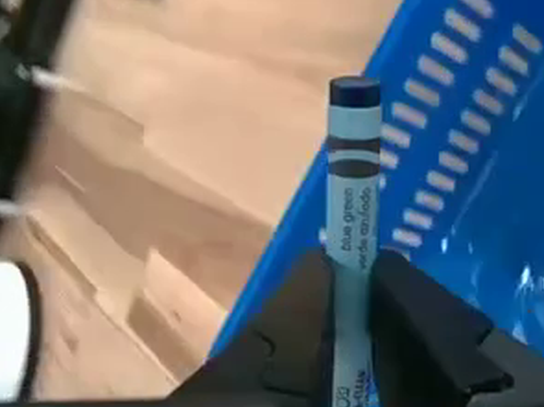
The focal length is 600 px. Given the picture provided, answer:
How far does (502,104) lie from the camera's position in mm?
177

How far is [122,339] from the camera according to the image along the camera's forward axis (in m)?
0.330

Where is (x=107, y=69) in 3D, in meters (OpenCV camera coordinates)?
(-0.110, -0.091, 0.405)

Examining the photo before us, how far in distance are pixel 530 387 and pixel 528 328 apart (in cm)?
12.0

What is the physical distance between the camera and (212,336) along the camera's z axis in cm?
27.4

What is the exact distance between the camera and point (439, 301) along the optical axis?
0.268 ft

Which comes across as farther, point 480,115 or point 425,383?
point 480,115

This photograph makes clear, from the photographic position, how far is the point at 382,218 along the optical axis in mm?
181

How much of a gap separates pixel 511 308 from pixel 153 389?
190 millimetres

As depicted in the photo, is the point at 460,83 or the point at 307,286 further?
the point at 460,83

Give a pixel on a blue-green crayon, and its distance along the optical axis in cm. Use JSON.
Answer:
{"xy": [347, 212], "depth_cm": 9.5}

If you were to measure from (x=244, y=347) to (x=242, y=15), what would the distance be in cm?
25.7

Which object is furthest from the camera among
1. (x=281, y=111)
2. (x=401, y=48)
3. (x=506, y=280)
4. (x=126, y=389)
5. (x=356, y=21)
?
(x=126, y=389)

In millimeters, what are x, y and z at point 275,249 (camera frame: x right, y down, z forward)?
(1, 13, 172)

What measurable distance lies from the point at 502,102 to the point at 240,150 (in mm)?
136

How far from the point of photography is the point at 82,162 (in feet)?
1.334

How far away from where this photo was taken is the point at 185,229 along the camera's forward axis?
0.305 metres

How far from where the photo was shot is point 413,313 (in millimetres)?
78
